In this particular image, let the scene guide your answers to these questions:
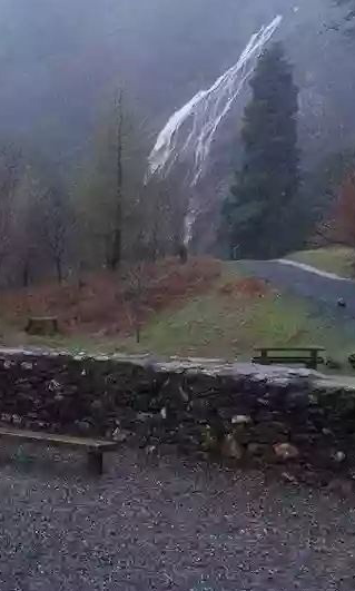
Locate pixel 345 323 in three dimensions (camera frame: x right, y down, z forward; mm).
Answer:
(2524, 417, 13824)

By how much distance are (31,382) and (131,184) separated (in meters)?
9.92

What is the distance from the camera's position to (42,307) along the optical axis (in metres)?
14.5

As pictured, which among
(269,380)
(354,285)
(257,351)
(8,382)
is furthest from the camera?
(354,285)

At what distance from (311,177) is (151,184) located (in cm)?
1447

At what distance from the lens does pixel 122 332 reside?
537 inches

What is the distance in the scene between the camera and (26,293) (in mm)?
15297

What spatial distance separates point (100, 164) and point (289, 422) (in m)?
12.6

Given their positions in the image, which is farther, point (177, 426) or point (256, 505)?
point (177, 426)

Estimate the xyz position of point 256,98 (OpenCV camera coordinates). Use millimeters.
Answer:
(2739, -6828, 31826)

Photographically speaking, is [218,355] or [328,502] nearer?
[328,502]

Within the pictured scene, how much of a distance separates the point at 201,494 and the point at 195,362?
5.52 ft

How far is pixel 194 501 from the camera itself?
6369 mm

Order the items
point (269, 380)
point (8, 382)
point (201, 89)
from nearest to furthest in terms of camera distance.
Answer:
point (269, 380) < point (8, 382) < point (201, 89)

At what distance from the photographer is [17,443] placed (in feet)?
28.2

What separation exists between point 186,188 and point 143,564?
2167 centimetres

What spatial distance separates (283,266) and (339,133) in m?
25.8

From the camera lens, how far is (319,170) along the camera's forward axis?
32.0m

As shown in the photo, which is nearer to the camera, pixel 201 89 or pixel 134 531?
pixel 134 531

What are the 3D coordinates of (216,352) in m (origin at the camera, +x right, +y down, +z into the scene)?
(0.54, 0.79, 12.85)

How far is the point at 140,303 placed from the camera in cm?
1440

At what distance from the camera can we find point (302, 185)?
31999mm

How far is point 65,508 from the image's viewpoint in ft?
20.9
